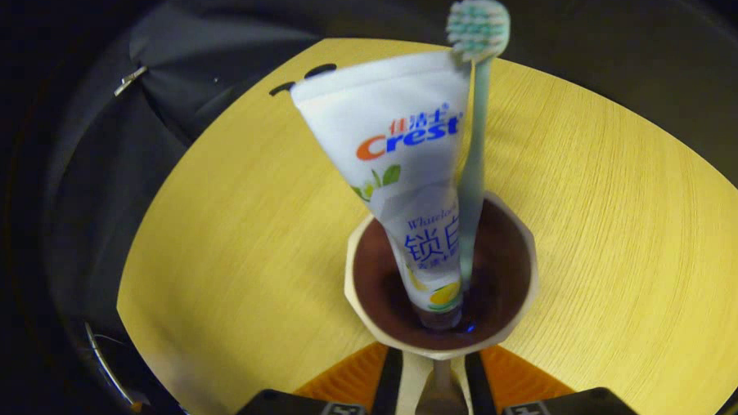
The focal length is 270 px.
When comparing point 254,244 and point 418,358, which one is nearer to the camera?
point 418,358

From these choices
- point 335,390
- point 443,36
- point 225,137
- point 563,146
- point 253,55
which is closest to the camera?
point 335,390

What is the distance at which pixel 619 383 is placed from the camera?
9.1 cm

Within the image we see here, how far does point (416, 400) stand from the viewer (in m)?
0.146

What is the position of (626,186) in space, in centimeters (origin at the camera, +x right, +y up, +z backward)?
(25.2, 3.1, -16.9)

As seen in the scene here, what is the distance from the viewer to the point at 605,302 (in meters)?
0.134

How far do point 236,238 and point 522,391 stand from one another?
0.938ft

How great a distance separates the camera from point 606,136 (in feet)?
0.651

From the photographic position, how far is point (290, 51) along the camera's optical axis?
0.482 m

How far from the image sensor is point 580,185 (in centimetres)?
18.6

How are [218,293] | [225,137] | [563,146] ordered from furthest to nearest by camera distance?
1. [225,137]
2. [218,293]
3. [563,146]

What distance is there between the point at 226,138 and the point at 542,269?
451mm

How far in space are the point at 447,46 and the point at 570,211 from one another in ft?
1.124

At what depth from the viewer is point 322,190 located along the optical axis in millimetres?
256

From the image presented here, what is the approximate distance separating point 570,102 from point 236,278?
44.8 centimetres

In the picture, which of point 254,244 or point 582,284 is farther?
point 254,244

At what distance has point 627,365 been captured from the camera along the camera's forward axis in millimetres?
97

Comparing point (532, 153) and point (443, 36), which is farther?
point (443, 36)

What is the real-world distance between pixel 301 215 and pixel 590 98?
0.390m

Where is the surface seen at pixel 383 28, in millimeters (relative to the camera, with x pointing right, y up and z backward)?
(-1, 351, -356)

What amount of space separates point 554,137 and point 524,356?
0.242 m

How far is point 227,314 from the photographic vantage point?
0.739 ft

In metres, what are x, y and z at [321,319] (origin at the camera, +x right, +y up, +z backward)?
(-0.043, -0.103, -0.198)
